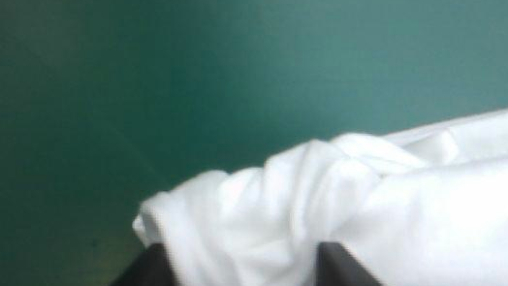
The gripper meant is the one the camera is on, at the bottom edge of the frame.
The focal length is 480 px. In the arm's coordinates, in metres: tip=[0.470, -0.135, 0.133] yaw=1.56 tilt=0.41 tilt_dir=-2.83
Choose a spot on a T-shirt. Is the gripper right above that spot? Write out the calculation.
T-shirt: pixel (258, 242)
Where the gripper would land: (252, 273)
Gap right in the image: about 0.001 m
Gap up in the image: about 0.007 m
Image right, in the arm's axes = (cos(yaw), sin(yaw)) = (cos(1.56), sin(1.56)) = (0.011, 1.000)
Image up, in the arm's axes = (-sin(yaw), cos(yaw)) = (-1.000, 0.011)
Move = gap right * image right + gap up * image up = 0.001 * (0.011, 1.000) + 0.007 * (-1.000, 0.011) = (-0.007, 0.001) m
Target = tip + move = (0.470, -0.135) + (-0.007, 0.001) = (0.463, -0.134) m
Length of the move = sqrt((-0.007)^2 + 0.001^2) = 0.007 m
Lined up (within 0.02 m)? 0.007 < 0.02, so yes
